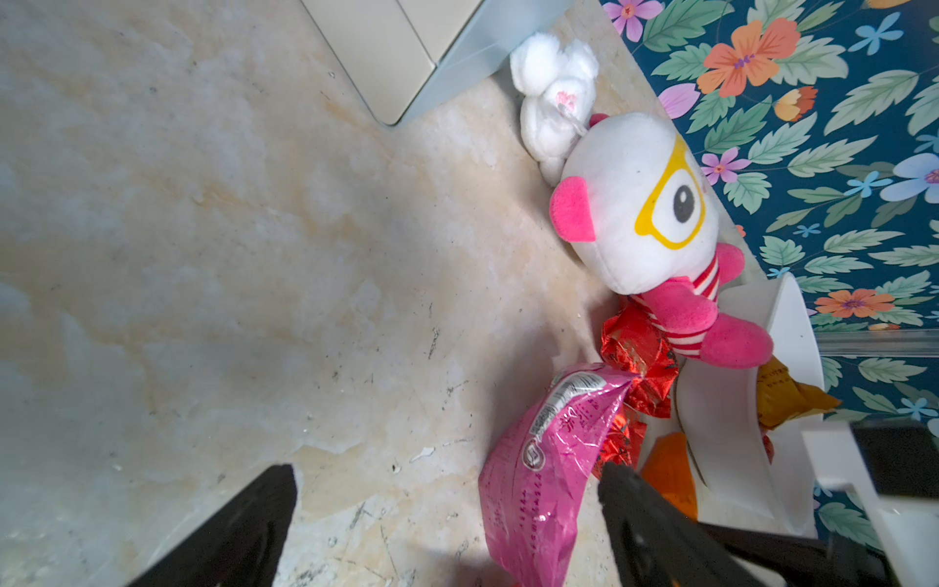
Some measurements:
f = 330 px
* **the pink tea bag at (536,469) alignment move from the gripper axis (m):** 0.040 to the right, 0.057 down
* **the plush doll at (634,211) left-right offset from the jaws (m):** 0.104 to the right
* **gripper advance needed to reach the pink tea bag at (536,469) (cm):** 4.5
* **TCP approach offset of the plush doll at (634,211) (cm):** 12.8
